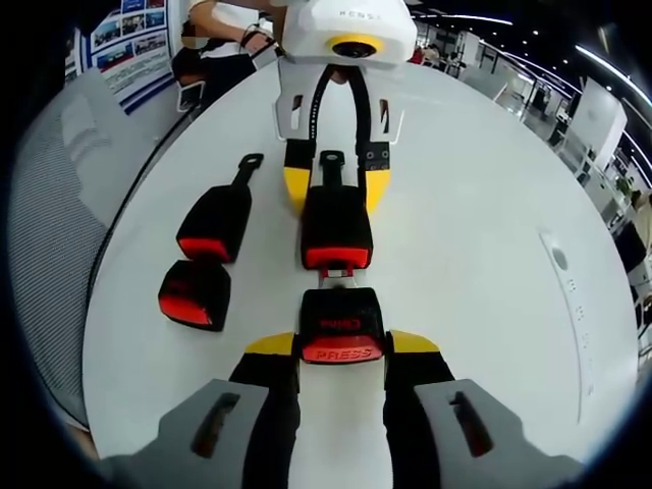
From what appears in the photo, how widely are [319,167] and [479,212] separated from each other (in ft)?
0.651

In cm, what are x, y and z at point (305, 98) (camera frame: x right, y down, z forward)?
(-1.9, -9.8, 12.3)

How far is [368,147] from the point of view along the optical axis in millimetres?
148

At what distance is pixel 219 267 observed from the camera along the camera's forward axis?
0.140 metres

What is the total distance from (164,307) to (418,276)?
0.196 metres

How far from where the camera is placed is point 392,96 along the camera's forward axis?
12.7cm

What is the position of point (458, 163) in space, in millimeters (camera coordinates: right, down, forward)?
(191, -119, 272)

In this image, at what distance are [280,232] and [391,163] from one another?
6.49 inches

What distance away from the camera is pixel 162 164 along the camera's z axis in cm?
25.2

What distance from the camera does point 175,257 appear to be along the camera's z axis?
163 millimetres

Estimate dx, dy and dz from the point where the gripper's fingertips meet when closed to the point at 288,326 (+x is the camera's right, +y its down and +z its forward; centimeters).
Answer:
(-3.4, -0.4, 1.4)

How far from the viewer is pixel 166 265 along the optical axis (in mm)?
157

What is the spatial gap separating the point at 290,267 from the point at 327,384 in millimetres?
92

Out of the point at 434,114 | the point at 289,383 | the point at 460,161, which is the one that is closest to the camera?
the point at 289,383

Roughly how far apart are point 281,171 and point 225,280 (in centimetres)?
14.4

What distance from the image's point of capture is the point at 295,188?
16.3cm

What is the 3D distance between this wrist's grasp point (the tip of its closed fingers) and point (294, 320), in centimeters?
3.5

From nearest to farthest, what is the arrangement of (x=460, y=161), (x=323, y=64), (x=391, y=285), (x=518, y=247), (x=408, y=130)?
(x=323, y=64) < (x=391, y=285) < (x=518, y=247) < (x=460, y=161) < (x=408, y=130)

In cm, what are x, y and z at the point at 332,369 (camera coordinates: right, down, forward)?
(0.0, 8.3, 12.4)

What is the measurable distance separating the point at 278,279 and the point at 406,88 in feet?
2.032

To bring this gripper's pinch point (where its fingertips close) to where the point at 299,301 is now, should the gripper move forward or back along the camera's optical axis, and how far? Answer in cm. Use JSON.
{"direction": "forward", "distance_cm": 2.5}

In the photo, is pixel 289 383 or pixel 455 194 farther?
pixel 455 194

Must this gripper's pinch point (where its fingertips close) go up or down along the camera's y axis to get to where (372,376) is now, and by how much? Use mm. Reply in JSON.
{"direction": "down", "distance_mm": 27}

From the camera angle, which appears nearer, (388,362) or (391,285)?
(388,362)

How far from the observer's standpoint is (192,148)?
0.893 ft

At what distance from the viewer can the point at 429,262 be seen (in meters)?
0.174

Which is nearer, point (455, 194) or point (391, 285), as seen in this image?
point (391, 285)
